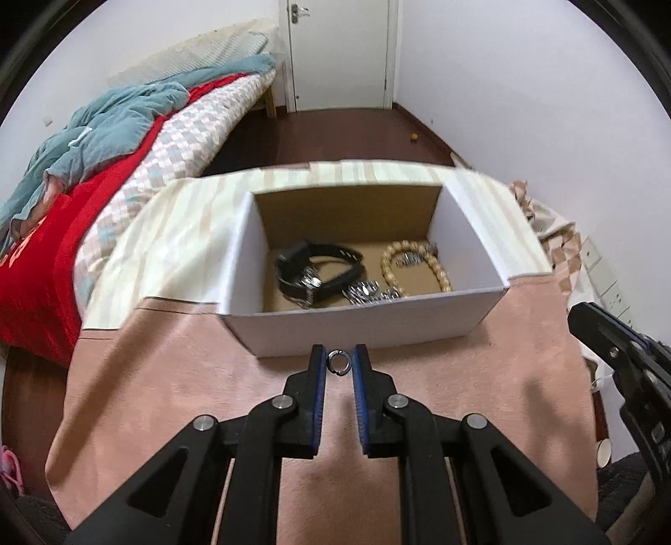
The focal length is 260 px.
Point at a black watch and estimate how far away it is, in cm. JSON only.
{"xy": [301, 286], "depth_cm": 20.2}
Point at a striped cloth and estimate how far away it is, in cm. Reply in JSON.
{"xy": [171, 254], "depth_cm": 25.0}
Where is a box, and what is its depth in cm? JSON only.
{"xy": [364, 218], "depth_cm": 23.4}
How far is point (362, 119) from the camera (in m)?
1.684
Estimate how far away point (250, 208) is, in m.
0.193
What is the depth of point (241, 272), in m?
0.166
